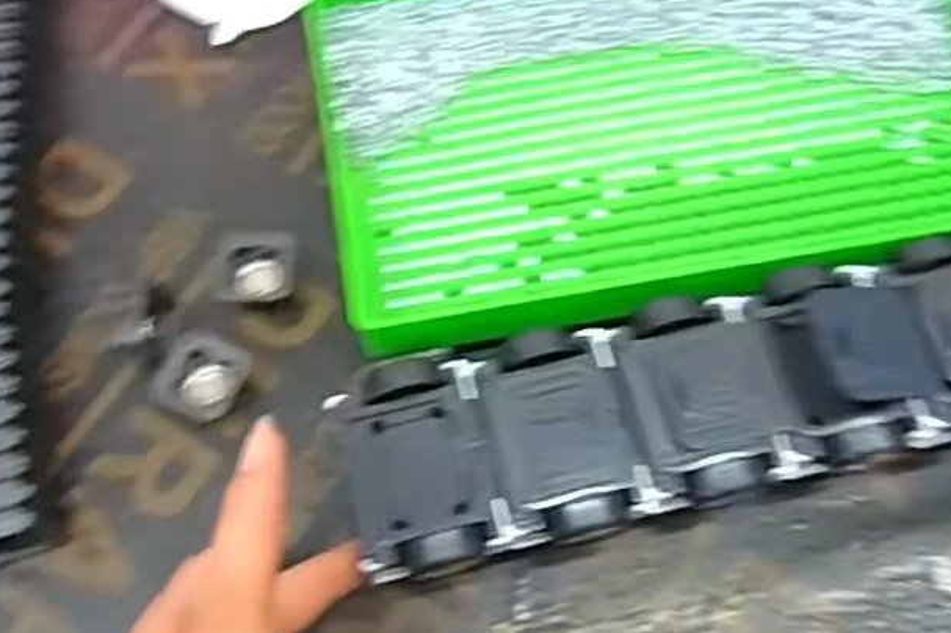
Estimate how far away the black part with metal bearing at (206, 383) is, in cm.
33.3
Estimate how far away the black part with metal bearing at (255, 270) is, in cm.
34.9
